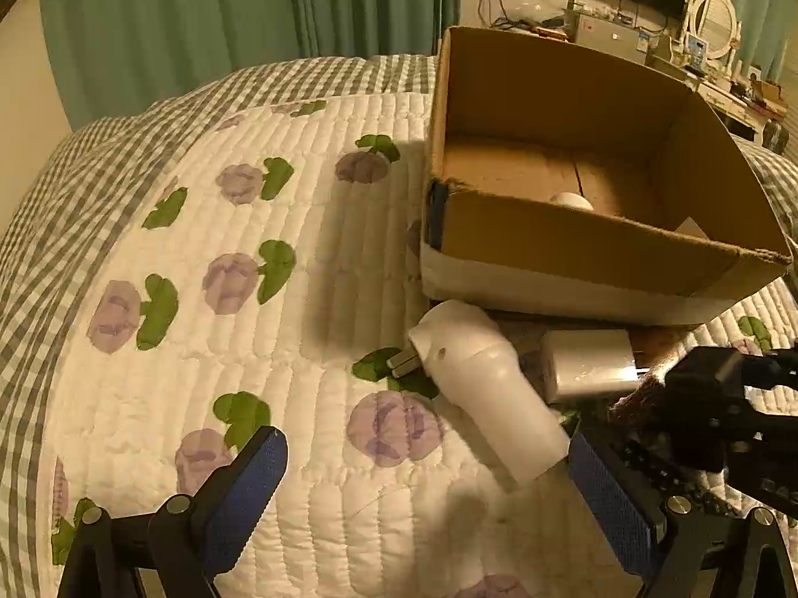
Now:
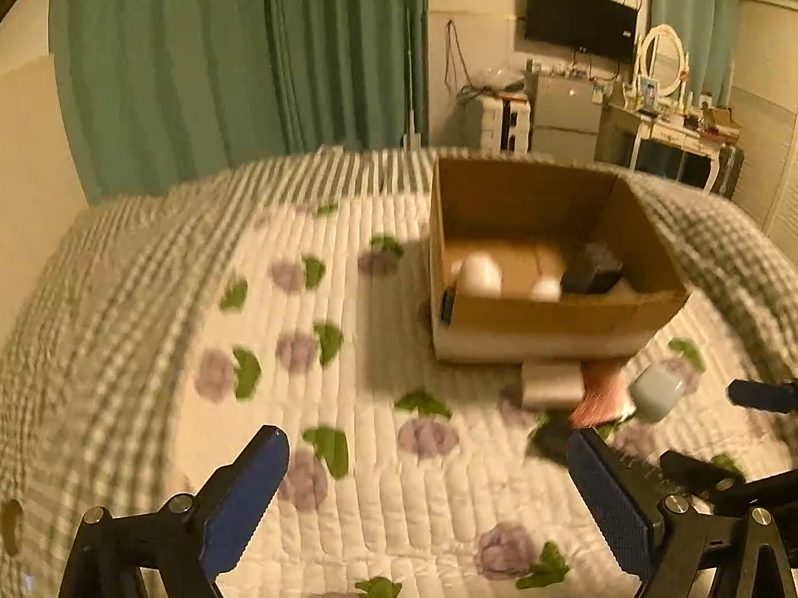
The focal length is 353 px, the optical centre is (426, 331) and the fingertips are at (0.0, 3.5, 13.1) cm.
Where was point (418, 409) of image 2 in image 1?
[387, 380]
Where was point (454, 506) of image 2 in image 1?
[422, 544]
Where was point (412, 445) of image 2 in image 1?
[369, 439]
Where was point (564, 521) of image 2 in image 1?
[580, 575]
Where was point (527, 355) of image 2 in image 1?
[555, 308]
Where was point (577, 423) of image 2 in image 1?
[620, 418]
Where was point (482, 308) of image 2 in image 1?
[494, 221]
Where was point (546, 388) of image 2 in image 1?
[580, 363]
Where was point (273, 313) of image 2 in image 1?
[212, 229]
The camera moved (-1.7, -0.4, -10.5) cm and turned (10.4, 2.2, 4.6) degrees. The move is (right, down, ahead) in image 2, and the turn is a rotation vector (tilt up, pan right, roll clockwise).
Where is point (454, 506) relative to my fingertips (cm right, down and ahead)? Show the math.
In image 1: (422, 544)
Lens distortion: large, but it mostly cancels out here
Without the rotation = (422, 544) rotated by (-10.4, -2.2, -4.6) degrees = (429, 644)
Shift in y = 644 - 506 = 138 px
Pixels from centre = 644 - 331 = 313 px
Depth = (focal length * move down - pixels from centre * move ahead) / shift = (353 * (-0.4) - 313 * (-10.5)) / 138 = (-141.2 - (-3286.5)) / 138 = 3145.3 / 138 = 22.8 cm
Right of the camera: about 2.0 cm
Down from the camera: about 12.5 cm
From the fingertips = (right, down, depth) - fingertips = (2.0, 12.5, 22.8) - (0.0, 3.5, 13.1) = (2.0, 9.0, 9.7) cm
Between the fingers? no
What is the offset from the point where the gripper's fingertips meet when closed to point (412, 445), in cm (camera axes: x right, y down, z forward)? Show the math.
In image 1: (369, 439)
Lens distortion: small
Without the rotation = (369, 439) rotated by (-10.4, -2.2, -4.6) degrees = (362, 520)
Shift in y = 520 - 445 = 75 px
Pixels from centre = 520 - 331 = 189 px
Depth = (focal length * move down - pixels from centre * move ahead) / shift = (353 * (-0.4) - 189 * (-10.5)) / 75 = (-141.2 - (-1984.5)) / 75 = 1843.3 / 75 = 24.6 cm
Right of the camera: about -1.0 cm
Down from the camera: about 8.2 cm
From the fingertips = (right, down, depth) - fingertips = (-1.0, 8.2, 24.6) - (0.0, 3.5, 13.1) = (-1.0, 4.7, 11.5) cm
Between the fingers? no
